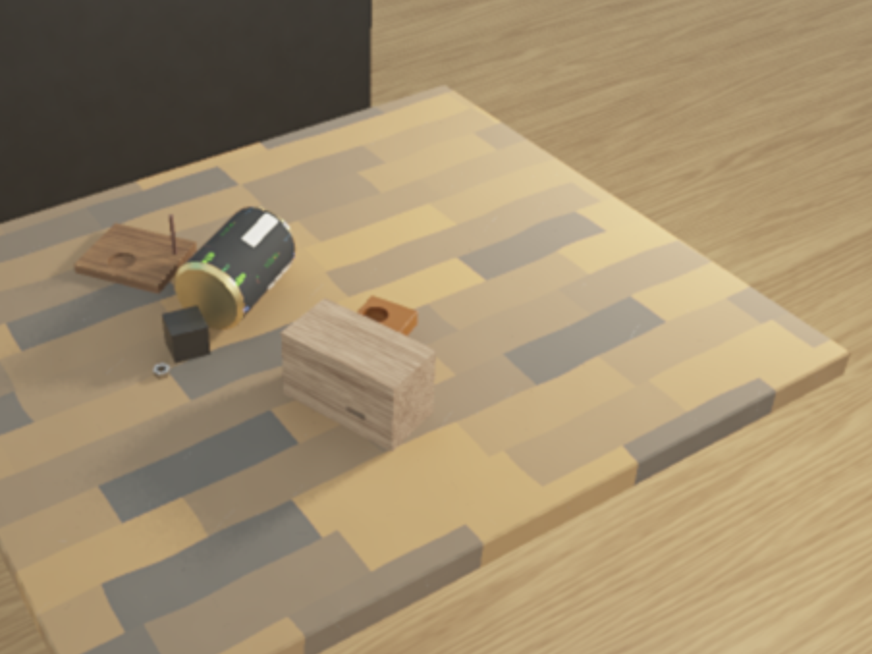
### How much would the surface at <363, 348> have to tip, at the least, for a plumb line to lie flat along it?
90°.

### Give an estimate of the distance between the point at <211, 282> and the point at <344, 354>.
16.5cm.

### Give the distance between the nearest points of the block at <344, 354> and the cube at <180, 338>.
8.6cm.

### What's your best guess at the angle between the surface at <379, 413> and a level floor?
90°.

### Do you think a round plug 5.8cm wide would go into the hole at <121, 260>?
No.

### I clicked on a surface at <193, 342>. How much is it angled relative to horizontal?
90°.

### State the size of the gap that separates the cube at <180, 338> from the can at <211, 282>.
0.7cm.

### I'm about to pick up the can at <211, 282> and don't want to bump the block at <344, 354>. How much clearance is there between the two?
7.6cm.

